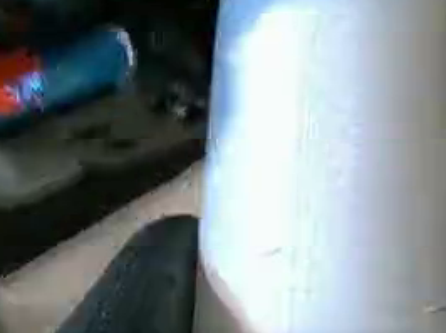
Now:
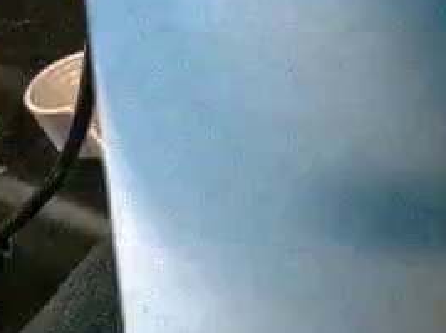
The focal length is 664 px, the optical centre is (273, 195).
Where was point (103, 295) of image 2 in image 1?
on the gripper
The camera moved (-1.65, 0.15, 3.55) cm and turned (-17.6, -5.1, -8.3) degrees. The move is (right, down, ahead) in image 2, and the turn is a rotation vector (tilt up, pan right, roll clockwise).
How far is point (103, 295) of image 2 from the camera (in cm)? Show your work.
Match in image 1: it moves with the camera, so can't triangulate
Estimated depth ~ 7.9 cm
